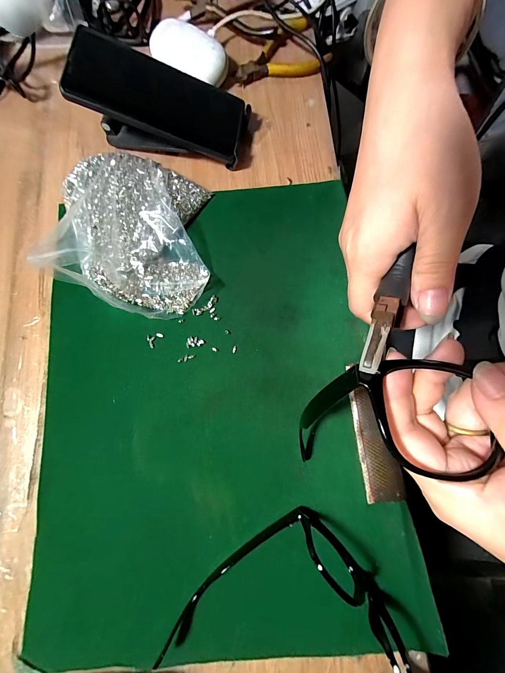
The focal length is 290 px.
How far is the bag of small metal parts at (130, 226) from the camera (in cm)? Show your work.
Edges: (62, 198), (210, 273)
Actual size ≈ 16.6 cm
Size in the image = sqrt((210 - 62)^2 + (273 - 198)^2) = 166 px
Distance = focal length * actual size / size in the image = 290 * 16.6 / 166 = 29.0 cm
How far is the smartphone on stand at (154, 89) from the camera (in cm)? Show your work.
Edges: (66, 59), (243, 137)
Actual size ≈ 19.8 cm
Size in the image = sqrt((243 - 66)^2 + (137 - 59)^2) = 193 px
Distance = focal length * actual size / size in the image = 290 * 19.8 / 193 = 29.8 cm
